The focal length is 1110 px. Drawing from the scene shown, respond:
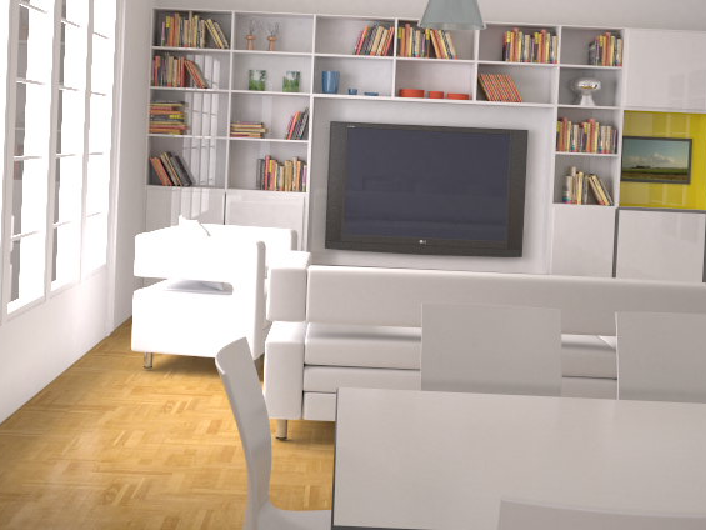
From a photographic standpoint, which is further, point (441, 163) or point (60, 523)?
point (441, 163)

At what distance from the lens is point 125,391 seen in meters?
6.30

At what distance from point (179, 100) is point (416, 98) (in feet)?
6.59

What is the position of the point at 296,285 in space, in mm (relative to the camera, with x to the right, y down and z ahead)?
(-268, 96, 5301)

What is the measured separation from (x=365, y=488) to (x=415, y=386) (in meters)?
2.92

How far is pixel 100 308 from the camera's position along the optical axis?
767 cm

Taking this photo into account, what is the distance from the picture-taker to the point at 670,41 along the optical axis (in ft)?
29.3

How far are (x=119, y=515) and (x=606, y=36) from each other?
6.22 meters

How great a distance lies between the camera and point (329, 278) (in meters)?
5.30

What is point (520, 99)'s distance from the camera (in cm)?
904

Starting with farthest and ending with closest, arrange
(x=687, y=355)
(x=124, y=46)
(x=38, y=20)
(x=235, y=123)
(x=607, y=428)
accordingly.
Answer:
(x=235, y=123) → (x=124, y=46) → (x=38, y=20) → (x=687, y=355) → (x=607, y=428)

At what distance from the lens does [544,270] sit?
30.3ft

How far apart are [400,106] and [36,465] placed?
522 cm

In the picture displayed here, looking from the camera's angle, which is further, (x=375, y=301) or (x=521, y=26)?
(x=521, y=26)

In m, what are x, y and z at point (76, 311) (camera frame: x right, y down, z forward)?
(-1.73, 0.29, 6.98)

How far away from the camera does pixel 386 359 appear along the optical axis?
5.35 metres

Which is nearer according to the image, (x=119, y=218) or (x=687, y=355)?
(x=687, y=355)

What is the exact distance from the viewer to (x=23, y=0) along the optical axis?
5571mm

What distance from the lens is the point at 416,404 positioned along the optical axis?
3237 mm

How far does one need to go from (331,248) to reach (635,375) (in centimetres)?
569

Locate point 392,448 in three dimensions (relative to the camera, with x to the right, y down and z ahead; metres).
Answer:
(0.10, 0.45, 2.77)

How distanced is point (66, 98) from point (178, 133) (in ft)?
8.25

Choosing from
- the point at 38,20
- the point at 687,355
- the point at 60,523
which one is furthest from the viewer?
the point at 38,20
